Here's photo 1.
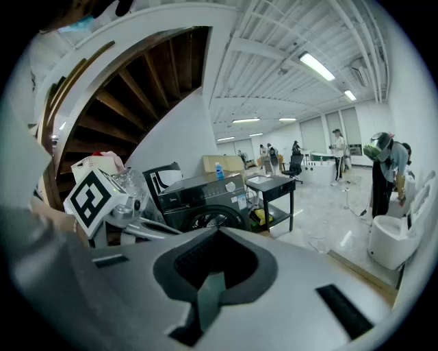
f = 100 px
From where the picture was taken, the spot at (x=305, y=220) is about 1.40 m away.
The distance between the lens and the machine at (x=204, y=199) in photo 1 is 0.64 m.
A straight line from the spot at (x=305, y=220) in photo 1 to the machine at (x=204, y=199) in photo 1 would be 1.83 m long.
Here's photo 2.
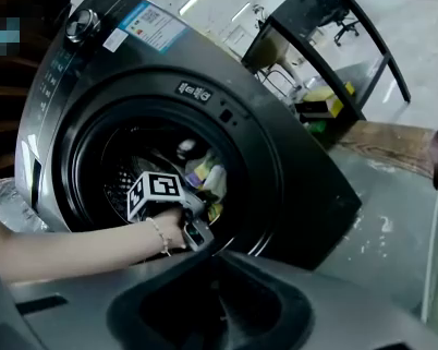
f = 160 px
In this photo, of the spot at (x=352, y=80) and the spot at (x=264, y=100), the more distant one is the spot at (x=352, y=80).
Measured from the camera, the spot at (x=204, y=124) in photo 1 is 1.83 m away.
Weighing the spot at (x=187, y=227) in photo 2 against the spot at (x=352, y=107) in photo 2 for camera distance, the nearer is the spot at (x=187, y=227) in photo 2.
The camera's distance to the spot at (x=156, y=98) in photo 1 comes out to 1.12 m.
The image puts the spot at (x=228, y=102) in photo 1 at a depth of 2.48 m.
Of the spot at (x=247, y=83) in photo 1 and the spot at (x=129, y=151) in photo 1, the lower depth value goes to the spot at (x=129, y=151) in photo 1.
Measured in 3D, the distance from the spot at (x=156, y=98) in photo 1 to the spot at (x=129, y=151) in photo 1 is 0.98 m.
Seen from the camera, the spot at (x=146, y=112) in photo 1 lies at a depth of 1.15 m.
